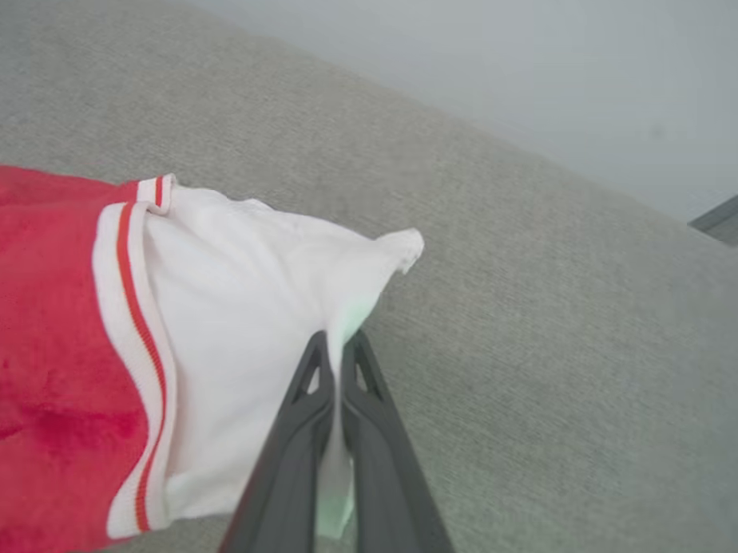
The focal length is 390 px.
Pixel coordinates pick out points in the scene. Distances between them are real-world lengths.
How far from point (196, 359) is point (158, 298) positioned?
25 millimetres

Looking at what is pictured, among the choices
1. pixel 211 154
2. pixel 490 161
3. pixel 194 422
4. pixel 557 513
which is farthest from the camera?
pixel 490 161

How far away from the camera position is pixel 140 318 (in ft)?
0.391

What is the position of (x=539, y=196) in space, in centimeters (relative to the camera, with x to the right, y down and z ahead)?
(10.5, -5.0, 25.8)

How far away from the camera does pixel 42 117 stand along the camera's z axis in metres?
0.200

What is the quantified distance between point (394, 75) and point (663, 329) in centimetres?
32.7

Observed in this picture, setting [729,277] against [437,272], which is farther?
[729,277]

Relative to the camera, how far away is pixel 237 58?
253 mm

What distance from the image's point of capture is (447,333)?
0.656ft

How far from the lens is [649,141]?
386 mm

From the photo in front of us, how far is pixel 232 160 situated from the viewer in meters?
0.213

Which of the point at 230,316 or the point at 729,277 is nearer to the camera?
the point at 230,316

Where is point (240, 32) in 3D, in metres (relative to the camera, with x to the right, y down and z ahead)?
(-0.090, -0.173, 0.267)

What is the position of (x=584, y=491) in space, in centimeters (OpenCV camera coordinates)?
(9.6, 9.7, 18.7)

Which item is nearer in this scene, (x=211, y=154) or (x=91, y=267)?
(x=91, y=267)

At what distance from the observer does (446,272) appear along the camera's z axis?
0.215m

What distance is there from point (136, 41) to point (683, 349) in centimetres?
38.0

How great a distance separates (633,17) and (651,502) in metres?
0.325

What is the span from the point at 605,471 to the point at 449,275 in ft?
0.376

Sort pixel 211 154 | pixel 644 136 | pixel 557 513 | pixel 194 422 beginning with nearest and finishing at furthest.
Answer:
1. pixel 194 422
2. pixel 557 513
3. pixel 211 154
4. pixel 644 136

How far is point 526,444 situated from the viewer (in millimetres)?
188

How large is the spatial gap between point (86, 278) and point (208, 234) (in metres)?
0.042

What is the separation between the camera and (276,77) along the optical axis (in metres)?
0.253
